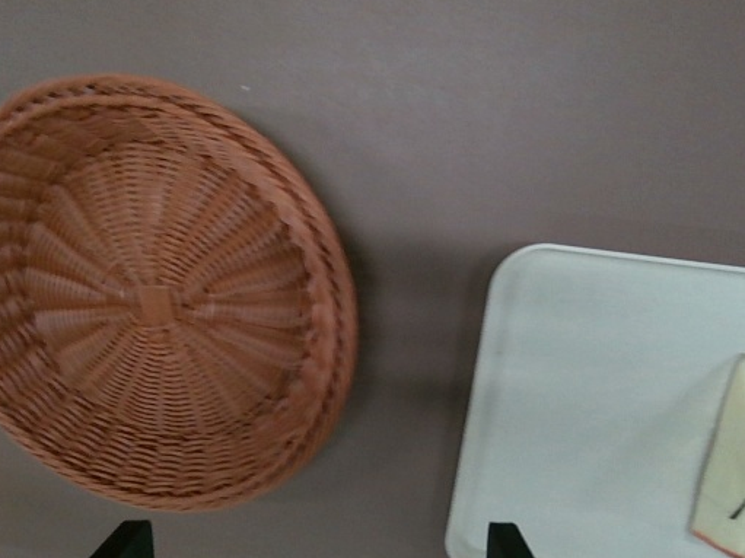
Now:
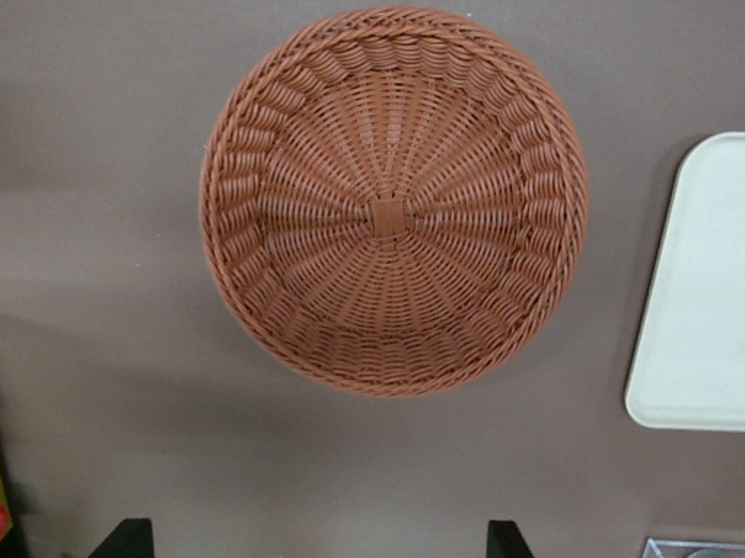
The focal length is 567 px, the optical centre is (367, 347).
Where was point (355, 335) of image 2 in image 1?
[134, 431]
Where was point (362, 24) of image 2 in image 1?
[87, 90]
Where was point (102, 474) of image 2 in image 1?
out of view
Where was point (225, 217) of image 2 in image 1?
out of view
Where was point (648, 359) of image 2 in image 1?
[474, 495]
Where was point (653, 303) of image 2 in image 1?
[476, 432]
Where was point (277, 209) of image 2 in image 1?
[43, 284]
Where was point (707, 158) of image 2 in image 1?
[527, 270]
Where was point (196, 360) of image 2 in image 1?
out of view
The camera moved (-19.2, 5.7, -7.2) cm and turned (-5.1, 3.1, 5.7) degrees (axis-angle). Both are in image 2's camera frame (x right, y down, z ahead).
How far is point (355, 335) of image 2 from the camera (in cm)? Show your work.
Same point in image 1: (134, 431)
Lens distortion: small
With the camera's turn undone = (134, 431) rotated by (5.1, -3.1, -5.7) degrees = (107, 406)
Shift in x = 107 - 355 = -248 px
Pixels from centre = 107 - 367 = -260 px
Depth = (focal length * move right - pixels from centre * move ahead) / shift = (567 * (-19.2) - (-260) * (-7.2)) / (-248) = (-10886.4 - 1872) / (-248) = -12758.4 / (-248) = 51.4 cm
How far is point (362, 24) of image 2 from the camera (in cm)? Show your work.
Same point in image 1: (87, 90)
Lens distortion: small
With the camera's turn undone = (87, 90) rotated by (5.1, -3.1, -5.7) degrees = (5, 51)
Shift in x = 5 - 362 = -357 px
Pixels from centre = 5 - 367 = -362 px
Depth = (focal length * move right - pixels from centre * move ahead) / shift = (567 * (-19.2) - (-362) * (-7.2)) / (-357) = (-10886.4 - 2606.4) / (-357) = -13492.8 / (-357) = 37.8 cm
